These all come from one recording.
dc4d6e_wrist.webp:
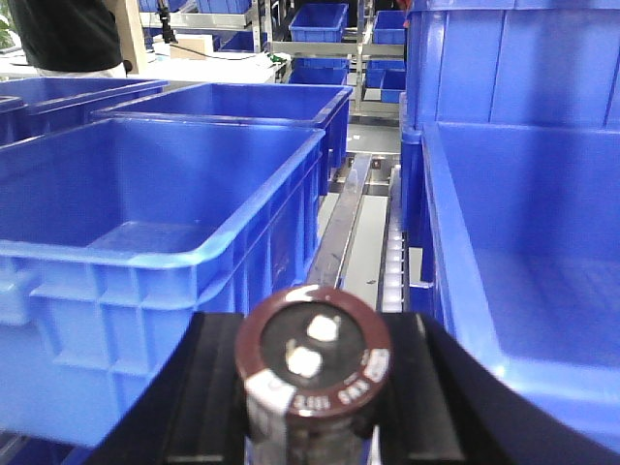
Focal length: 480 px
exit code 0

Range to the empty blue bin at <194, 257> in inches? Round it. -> Somewhere near 10 in.
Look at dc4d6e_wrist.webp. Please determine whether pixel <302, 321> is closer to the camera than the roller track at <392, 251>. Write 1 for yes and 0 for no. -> 1
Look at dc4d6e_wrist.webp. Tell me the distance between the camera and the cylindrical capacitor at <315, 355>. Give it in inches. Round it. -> Looks like 3 in.
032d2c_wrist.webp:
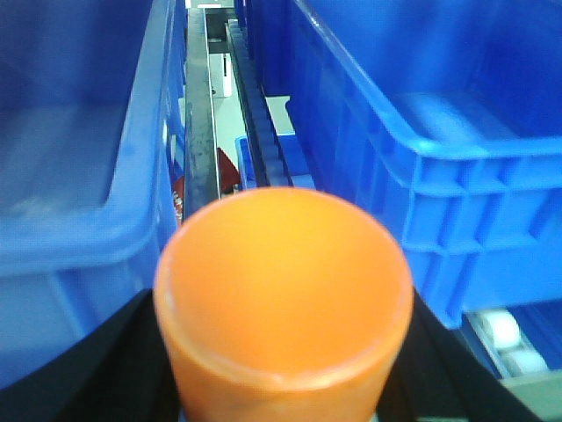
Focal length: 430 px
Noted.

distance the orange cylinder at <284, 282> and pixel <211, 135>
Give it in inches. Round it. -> 17 in
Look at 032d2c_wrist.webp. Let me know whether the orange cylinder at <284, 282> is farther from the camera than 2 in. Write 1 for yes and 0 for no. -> 1
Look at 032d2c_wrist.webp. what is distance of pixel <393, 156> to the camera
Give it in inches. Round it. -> 11 in from the camera.
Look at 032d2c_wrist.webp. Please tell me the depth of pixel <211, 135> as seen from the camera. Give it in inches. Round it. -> The camera is 20 in from pixel <211, 135>.
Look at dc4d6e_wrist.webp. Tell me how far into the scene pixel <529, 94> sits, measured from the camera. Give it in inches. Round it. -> About 23 in from the camera.
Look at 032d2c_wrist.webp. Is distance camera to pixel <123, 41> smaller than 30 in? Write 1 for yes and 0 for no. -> 1
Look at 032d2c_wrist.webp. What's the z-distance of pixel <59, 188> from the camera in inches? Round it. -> Maybe 18 in.
